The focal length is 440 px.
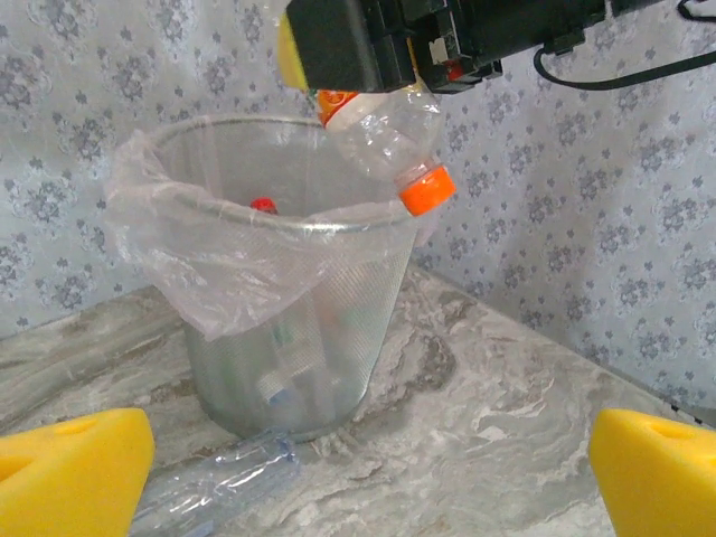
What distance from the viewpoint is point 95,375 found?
50.5 cm

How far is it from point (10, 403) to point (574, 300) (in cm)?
76.8

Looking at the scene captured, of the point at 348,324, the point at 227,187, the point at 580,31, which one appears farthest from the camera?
the point at 227,187

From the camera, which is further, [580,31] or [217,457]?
[217,457]

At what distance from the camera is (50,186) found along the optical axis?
498mm

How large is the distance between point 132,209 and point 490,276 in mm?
643

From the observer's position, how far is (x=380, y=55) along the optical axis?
190 mm

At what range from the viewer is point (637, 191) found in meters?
0.606

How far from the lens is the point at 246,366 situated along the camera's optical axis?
0.395 m

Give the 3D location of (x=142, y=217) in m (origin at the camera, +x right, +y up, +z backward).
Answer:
(-0.150, 0.035, -0.297)

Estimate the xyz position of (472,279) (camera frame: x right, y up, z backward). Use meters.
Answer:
(0.206, -0.019, -0.829)

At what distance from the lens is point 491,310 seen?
2.384 ft

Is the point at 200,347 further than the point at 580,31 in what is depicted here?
Yes

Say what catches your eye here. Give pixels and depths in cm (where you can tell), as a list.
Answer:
- clear plastic bottle (387, 140)
- bin (279, 336): 37.0 cm
- orange cap (429, 190): 24.8 cm
- bag liner (167, 242): 30.3 cm

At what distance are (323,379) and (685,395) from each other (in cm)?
57.1

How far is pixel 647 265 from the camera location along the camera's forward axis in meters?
0.628

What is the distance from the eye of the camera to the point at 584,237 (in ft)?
2.207

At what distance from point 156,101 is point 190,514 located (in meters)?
0.469
